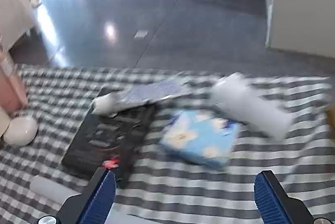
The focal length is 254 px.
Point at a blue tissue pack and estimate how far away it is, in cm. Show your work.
Location: (198, 137)
Opposite edges: (166, 127), (233, 149)
Apparent size = √((233 − 166)² + (149 − 127)²) = 71 px
True size ≈ 7.5 cm
Distance from the camera = focal length × true size ÷ apparent size = 254 × 7.5 ÷ 71 = 26.8 cm
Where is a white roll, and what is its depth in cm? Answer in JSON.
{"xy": [252, 106], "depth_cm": 27.3}
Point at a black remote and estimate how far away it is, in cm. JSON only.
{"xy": [108, 139], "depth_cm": 26.8}
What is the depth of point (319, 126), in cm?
25.8
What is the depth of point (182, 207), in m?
0.23
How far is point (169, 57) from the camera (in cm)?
129.2
